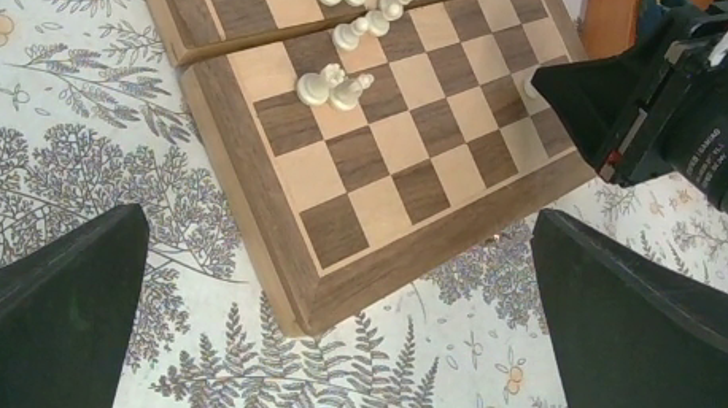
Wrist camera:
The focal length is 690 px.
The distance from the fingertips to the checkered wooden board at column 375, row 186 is 22 cm.
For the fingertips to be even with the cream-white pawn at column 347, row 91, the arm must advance 17 cm.
